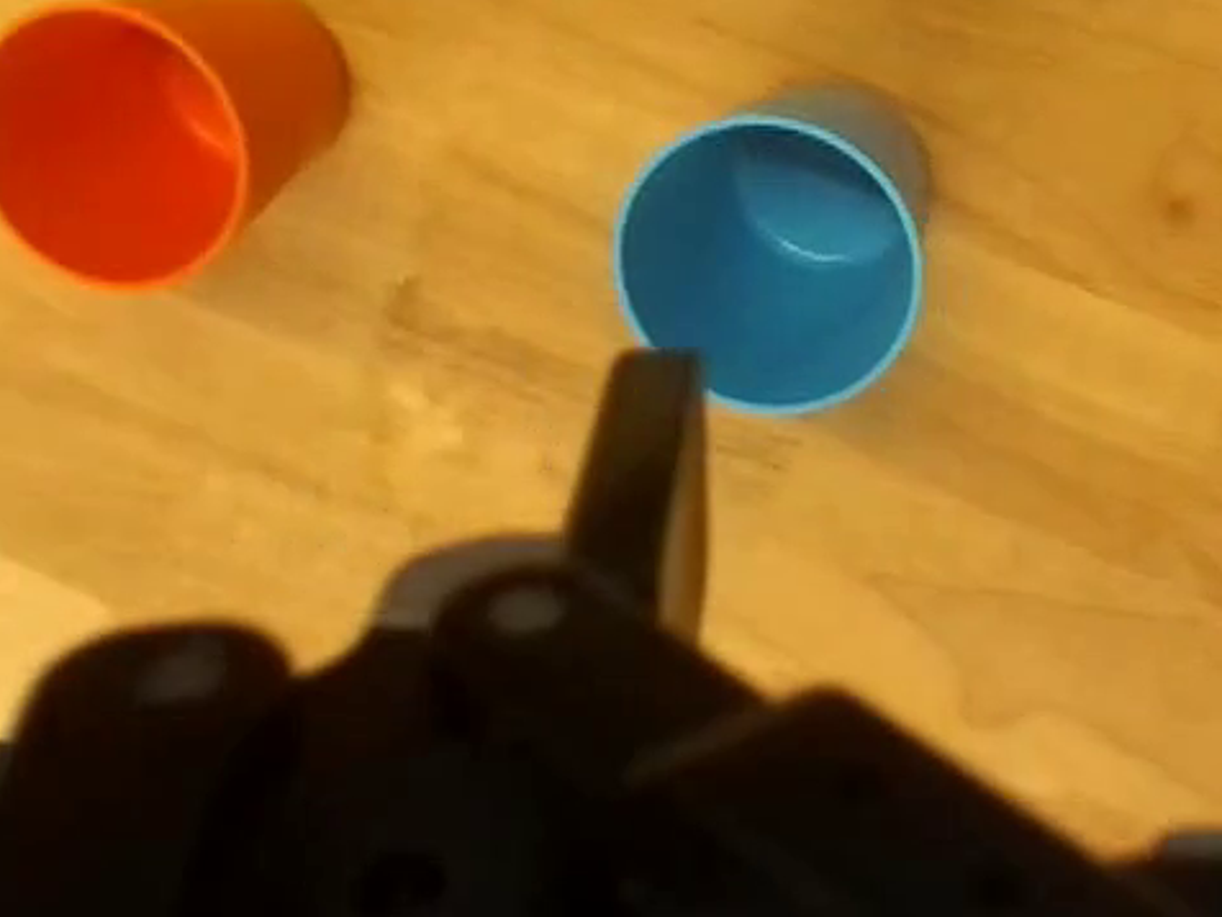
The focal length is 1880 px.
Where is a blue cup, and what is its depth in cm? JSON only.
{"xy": [771, 219], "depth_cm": 55.1}
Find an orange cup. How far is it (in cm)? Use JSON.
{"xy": [155, 104], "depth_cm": 55.5}
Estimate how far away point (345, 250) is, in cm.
57.6
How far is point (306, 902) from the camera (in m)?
0.107
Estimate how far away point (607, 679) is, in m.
0.106
